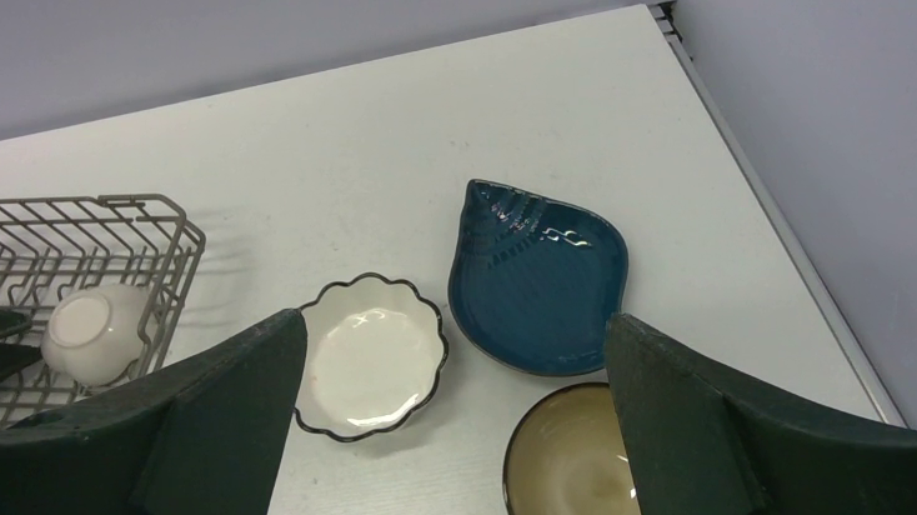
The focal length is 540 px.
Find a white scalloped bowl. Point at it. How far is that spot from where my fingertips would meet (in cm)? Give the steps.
Where the fingertips would meet: at (453, 323), depth ≈ 14.9 cm
White scalloped bowl: at (370, 359), depth ≈ 47.1 cm
Ahead = object depth − fingertip depth = 47.1 − 14.9 = 32.2 cm
Right of the fingertips ≈ -7.9 cm
Down from the fingertips ≈ 7.1 cm
Total distance = √(ahead² + right² + down²) = √(32.2² + (-7.9)² + 7.1²) = 33.9 cm
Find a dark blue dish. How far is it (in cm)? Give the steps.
Pixel: (539, 276)
Edge pixels: (453, 263), (620, 305)
Size in pixels = √((620 − 453)² + (305 − 263)²) = 172 px
Real size ≈ 14.8 cm
Distance from the camera = focal length × real size ÷ size in pixels = 540 × 14.8 ÷ 172 = 46.5 cm
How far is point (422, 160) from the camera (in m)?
0.588
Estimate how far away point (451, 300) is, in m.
0.464
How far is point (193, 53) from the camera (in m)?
0.644
